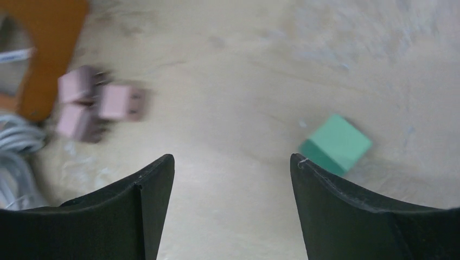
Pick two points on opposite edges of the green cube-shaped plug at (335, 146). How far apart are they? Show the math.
Real size ≈ 4.0 cm
Opposite edges: (317, 129), (354, 164)
Apparent size = sqrt((354 - 317)^2 + (164 - 129)^2) = 51 px
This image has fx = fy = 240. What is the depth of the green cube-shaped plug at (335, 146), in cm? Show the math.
Distance = focal length * real size / apparent size = 240 * 4.0 / 51 = 18.8 cm
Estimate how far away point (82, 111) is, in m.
0.282
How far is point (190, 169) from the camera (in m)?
0.257
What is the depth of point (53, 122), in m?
0.329
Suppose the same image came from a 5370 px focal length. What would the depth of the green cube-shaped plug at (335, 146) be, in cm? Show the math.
Distance = focal length * real size / apparent size = 5370 * 4.0 / 51 = 421.2 cm
